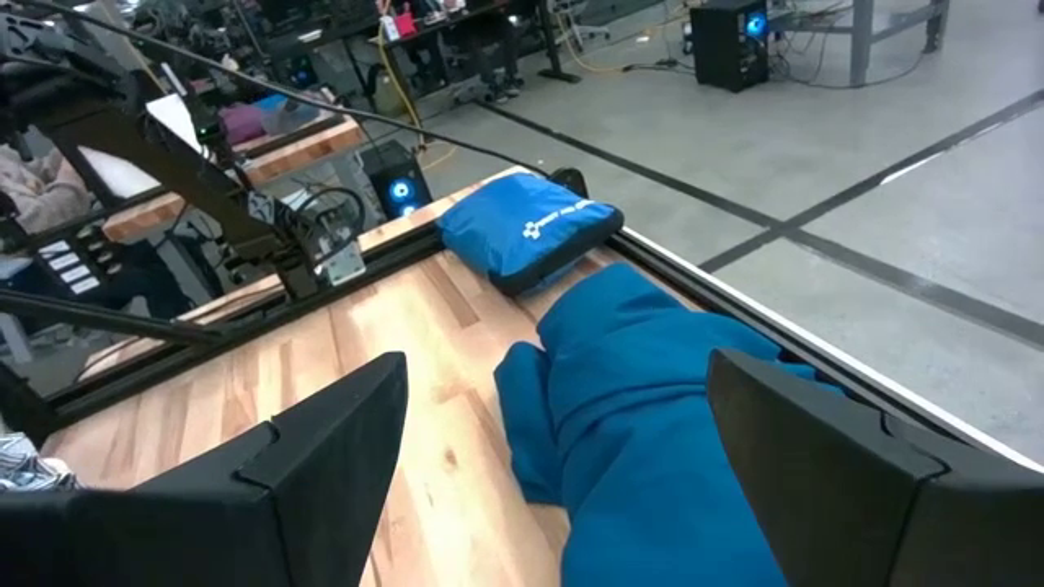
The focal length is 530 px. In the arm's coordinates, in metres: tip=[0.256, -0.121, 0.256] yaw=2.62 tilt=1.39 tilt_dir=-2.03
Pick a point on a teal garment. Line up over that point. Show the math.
Teal garment: pixel (685, 406)
Going straight down, the gripper lands: below the picture
Gap right in the picture ~ 0.040 m
Gap up in the picture ~ 0.165 m
Picture right, in the arm's axes = (cos(yaw), sin(yaw)) = (cos(2.62), sin(2.62)) = (-0.867, 0.498)
Picture up, in the arm's axes = (-sin(yaw), cos(yaw)) = (-0.498, -0.867)
Move = gap right * picture right + gap up * picture up = 0.040 * (-0.867, 0.498) + 0.165 * (-0.498, -0.867) = (-0.117, -0.123) m
Target = tip + move = (0.256, -0.121) + (-0.117, -0.123) = (0.139, -0.244) m
Length of the move = sqrt((-0.117)**2 + (-0.123)**2) = 0.170 m
Already lined up (within 0.02 m)? 0.170 >= 0.02, so no
